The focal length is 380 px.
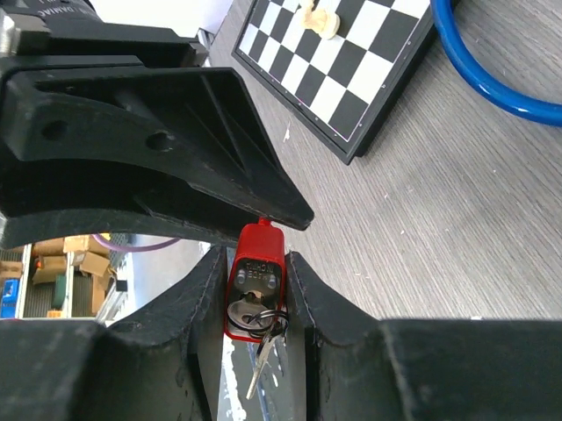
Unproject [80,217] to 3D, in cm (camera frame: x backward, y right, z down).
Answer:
(-14.1, -7.7, 0.3)

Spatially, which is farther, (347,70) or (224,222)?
(347,70)

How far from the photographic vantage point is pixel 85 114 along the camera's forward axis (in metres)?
0.106

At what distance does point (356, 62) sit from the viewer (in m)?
0.338

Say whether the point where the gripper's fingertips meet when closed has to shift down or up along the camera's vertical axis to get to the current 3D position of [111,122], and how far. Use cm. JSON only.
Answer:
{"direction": "up", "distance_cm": 4.4}

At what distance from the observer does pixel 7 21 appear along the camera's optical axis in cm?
10.1

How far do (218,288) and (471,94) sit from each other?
245mm

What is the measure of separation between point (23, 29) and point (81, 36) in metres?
0.021

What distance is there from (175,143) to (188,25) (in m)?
0.679

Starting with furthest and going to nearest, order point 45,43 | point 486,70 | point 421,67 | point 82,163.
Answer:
1. point 421,67
2. point 486,70
3. point 82,163
4. point 45,43

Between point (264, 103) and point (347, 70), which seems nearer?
point (347, 70)

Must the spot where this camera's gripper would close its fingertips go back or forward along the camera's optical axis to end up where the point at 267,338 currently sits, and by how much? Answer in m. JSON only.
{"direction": "back", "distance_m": 0.025}

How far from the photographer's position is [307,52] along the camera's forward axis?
1.304 ft

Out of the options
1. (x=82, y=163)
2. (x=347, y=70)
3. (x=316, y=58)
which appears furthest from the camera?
(x=316, y=58)

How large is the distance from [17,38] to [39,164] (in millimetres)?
45

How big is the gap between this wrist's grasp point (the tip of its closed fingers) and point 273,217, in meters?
0.021

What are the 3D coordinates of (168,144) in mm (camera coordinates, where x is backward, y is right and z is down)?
(-129, -39, -23)

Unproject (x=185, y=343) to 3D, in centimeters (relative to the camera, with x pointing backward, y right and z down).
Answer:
(-6.5, -1.7, 2.3)

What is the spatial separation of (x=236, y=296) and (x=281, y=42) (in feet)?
1.281

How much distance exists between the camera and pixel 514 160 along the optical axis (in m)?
0.242

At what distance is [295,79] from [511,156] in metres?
0.236

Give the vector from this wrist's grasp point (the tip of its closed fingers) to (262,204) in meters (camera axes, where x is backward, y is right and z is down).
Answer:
(-0.008, 0.002, -0.020)

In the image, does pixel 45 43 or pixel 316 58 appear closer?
pixel 45 43

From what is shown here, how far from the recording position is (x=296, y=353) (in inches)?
3.68

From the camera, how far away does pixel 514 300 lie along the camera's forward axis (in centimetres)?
23.1

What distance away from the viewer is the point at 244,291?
12.1 centimetres

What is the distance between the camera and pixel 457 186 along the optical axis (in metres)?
0.270
